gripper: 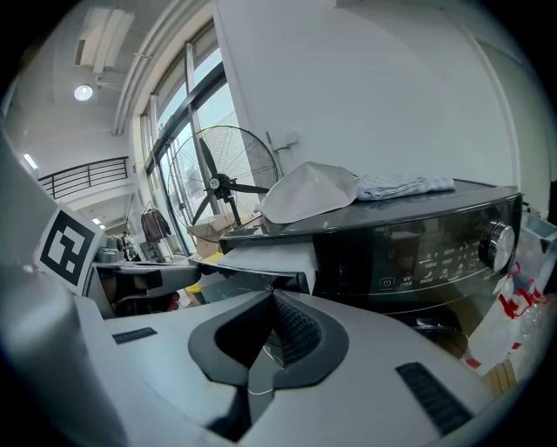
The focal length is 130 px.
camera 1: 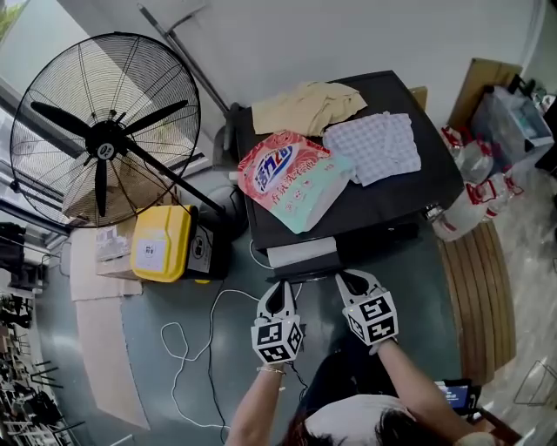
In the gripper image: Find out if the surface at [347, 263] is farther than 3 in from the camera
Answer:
Yep.
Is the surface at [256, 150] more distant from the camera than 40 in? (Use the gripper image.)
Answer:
Nope.
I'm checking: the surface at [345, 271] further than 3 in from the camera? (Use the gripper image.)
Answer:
Yep.
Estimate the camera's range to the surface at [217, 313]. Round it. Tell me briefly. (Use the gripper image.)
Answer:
Depth: 3 in.
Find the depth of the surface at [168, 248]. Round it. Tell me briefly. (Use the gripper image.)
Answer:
110 in.
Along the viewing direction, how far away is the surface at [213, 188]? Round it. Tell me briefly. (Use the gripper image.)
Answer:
Maybe 29 in.
